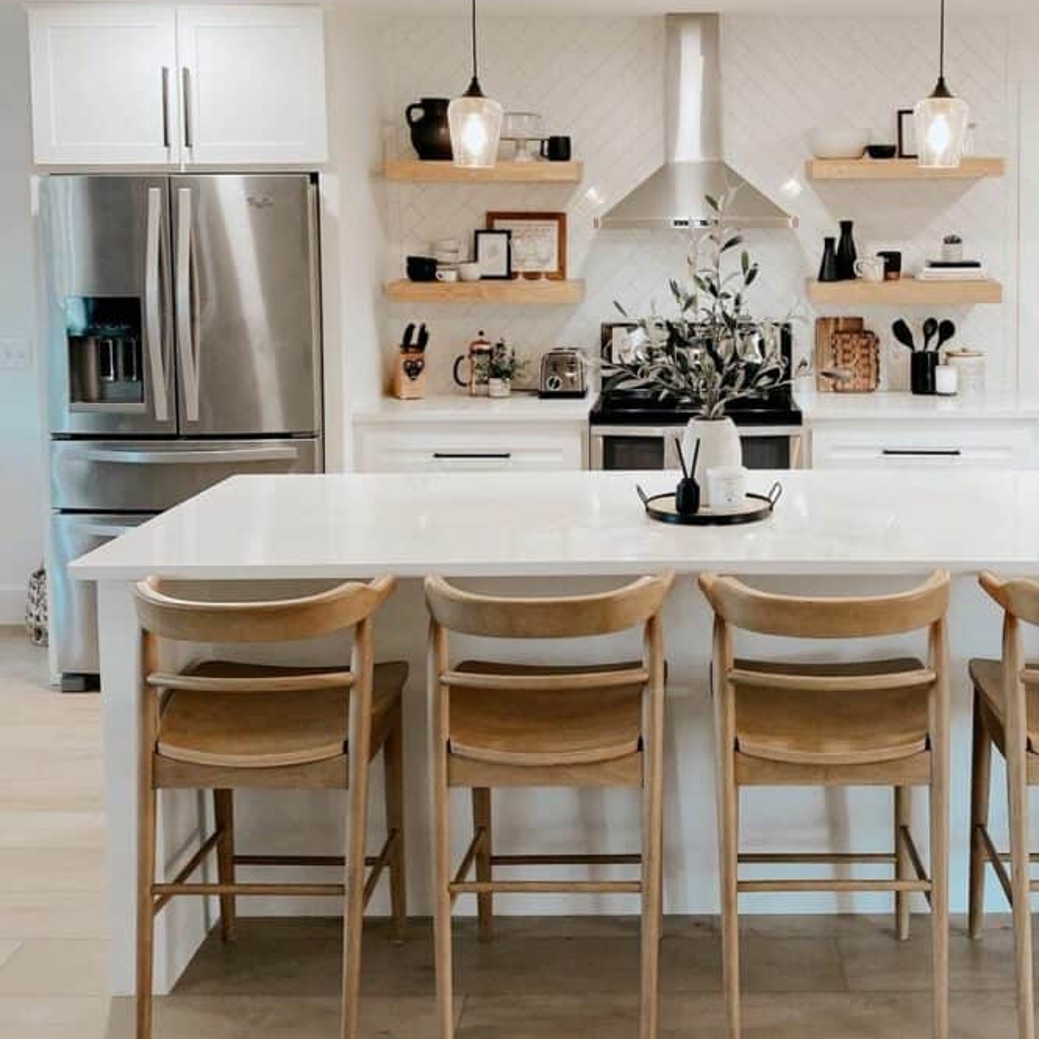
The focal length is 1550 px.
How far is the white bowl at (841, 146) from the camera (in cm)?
593.8
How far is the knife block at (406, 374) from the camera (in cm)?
601.2
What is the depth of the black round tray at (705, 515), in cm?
347.7
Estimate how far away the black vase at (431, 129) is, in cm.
585.9
